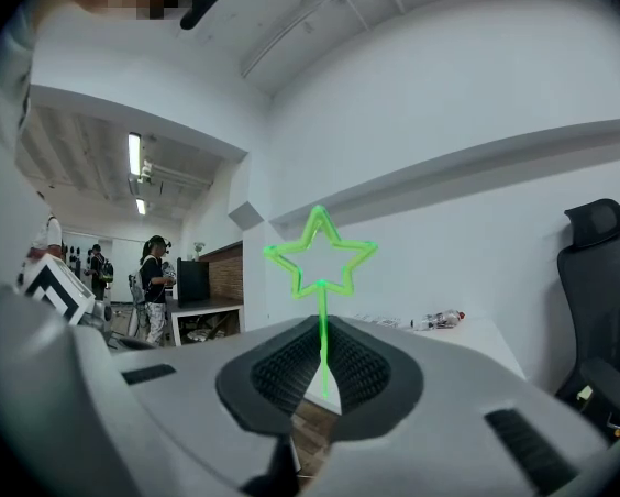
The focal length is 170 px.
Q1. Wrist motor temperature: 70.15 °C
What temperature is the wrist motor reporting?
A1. The wrist motor is reporting 70.15 °C.

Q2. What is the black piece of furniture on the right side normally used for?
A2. Sitting on, usually at a desk.

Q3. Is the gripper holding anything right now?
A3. Yes, it is holding a green star-shaped stick.

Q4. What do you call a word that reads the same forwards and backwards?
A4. It is called a palindrome.

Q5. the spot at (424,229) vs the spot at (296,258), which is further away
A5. the spot at (296,258)

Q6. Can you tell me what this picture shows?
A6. A wide-angle gripper view of a white-walled room with a bright green star-shaped stick in front, a black office chair to the right, and several people in the background on the left.

